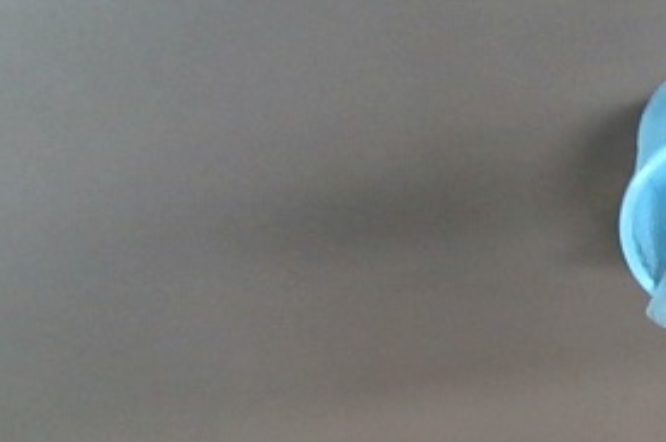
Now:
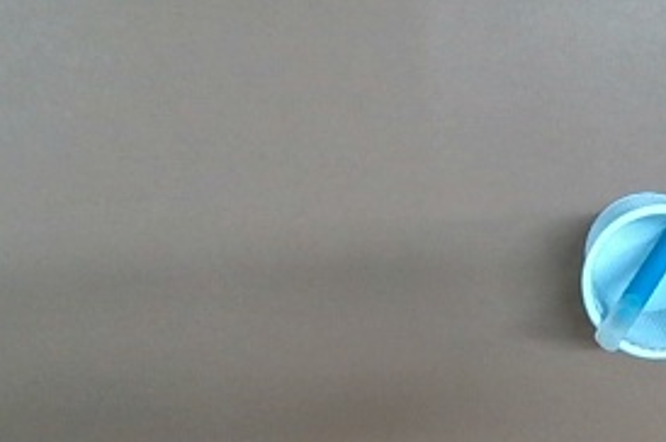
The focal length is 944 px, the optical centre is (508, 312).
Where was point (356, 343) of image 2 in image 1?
[377, 296]
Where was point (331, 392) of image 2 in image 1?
[363, 351]
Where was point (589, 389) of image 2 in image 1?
out of view
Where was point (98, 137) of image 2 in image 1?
[13, 104]
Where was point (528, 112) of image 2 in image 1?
out of view
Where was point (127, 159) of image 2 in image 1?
[54, 124]
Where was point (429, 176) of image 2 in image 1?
[417, 85]
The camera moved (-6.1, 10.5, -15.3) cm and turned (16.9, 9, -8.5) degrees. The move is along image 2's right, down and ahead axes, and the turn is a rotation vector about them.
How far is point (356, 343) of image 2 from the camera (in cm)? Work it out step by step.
Same point in image 1: (377, 296)
Lens distortion: small
With the camera's turn undone = (377, 296) rotated by (-16.9, -9, 8.5) degrees = (195, 553)
Shift in y = 553 - 343 = 210 px
Pixels from centre = 553 - 312 = 241 px
Depth = (focal length * move down - pixels from centre * move ahead) / shift = (944 * 10.5 - 241 * (-15.3)) / 210 = (9912 - (-3687.3)) / 210 = 13599.3 / 210 = 64.8 cm
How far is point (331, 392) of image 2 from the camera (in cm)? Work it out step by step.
Same point in image 1: (363, 351)
Lens distortion: small
With the camera's turn undone = (363, 351) rotated by (-16.9, -9, 8.5) degrees = (166, 612)
Shift in y = 612 - 392 = 220 px
Pixels from centre = 612 - 312 = 300 px
Depth = (focal length * move down - pixels from centre * move ahead) / shift = (944 * 10.5 - 300 * (-15.3)) / 220 = (9912 - (-4590)) / 220 = 14502 / 220 = 65.9 cm
